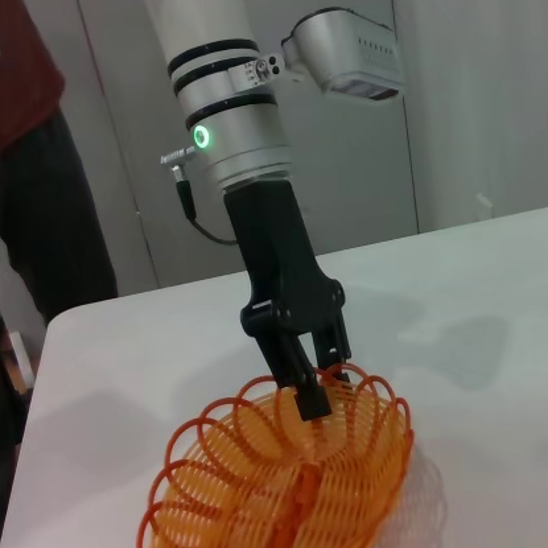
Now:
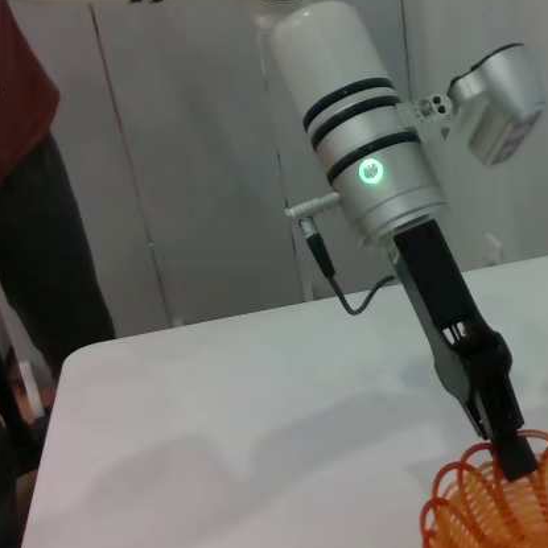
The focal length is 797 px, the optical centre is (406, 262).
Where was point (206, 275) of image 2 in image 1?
[195, 241]
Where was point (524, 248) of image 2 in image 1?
[514, 206]
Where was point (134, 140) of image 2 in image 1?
[116, 105]
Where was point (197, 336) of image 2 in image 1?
[183, 295]
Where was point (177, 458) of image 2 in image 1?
[165, 416]
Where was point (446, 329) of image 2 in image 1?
moved
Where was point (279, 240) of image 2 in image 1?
hidden
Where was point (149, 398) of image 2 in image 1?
[136, 357]
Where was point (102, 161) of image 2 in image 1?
[84, 127]
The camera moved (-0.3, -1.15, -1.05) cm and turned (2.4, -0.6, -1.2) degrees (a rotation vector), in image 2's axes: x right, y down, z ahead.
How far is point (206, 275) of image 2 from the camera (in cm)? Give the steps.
Same point in image 1: (195, 241)
Lens distortion: small
With the camera's turn undone = (195, 241) rotated by (-2.4, 0.6, 1.2) degrees = (204, 270)
Parallax in y = 270 - 275 = -5 px, too small to triangulate
Depth ≈ 198.4 cm
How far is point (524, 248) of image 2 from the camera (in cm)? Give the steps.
Same point in image 1: (514, 206)
Lens distortion: small
With the camera's turn undone = (514, 206) rotated by (-2.4, 0.6, 1.2) degrees = (523, 242)
Parallax in y = 242 - 248 = -6 px, too small to triangulate
Depth ≈ 134.0 cm
